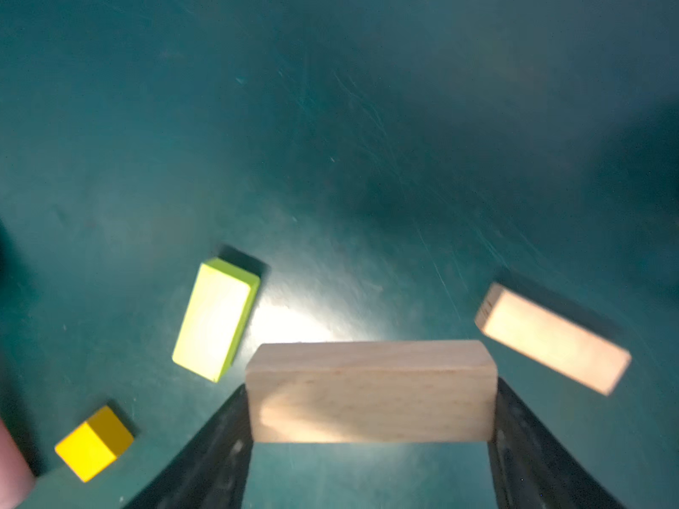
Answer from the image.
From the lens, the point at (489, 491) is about 18 centimetres away.
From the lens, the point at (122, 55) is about 16 centimetres away.
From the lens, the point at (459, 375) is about 8 centimetres away.
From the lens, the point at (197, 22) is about 16 centimetres away.
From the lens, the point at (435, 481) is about 19 centimetres away.
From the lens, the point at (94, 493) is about 23 centimetres away.
